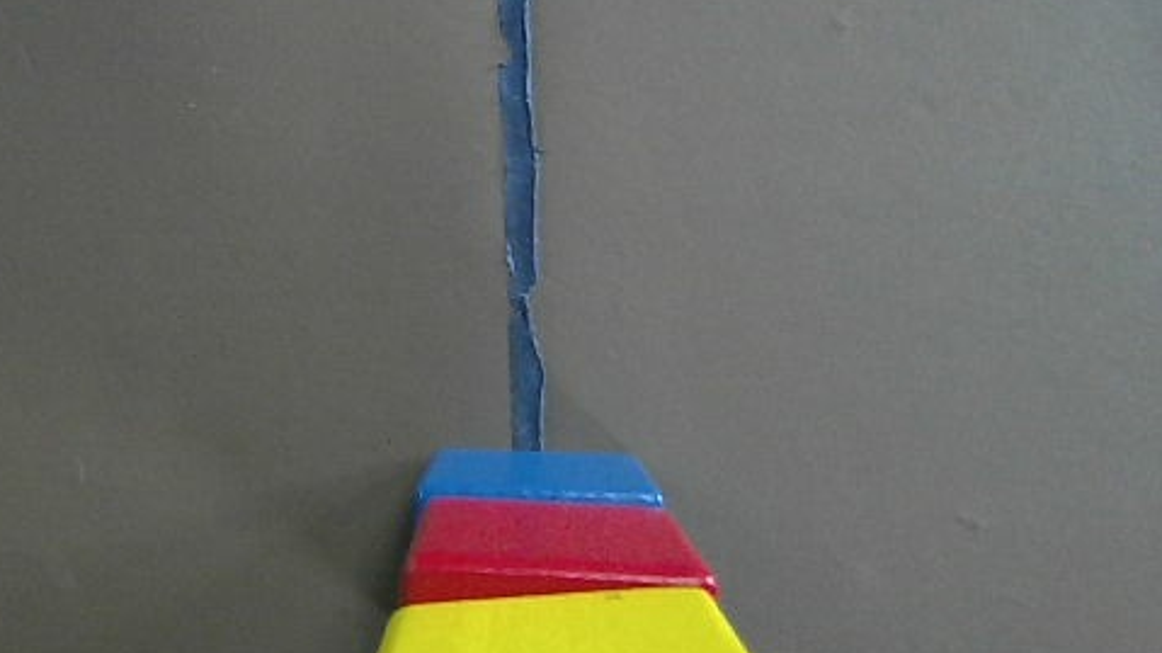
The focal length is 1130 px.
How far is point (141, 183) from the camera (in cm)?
27.8
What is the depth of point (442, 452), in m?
0.274
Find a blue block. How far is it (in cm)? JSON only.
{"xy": [595, 479], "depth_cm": 24.3}
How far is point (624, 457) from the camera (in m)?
0.273
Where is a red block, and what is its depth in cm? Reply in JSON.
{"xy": [476, 547], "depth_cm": 19.7}
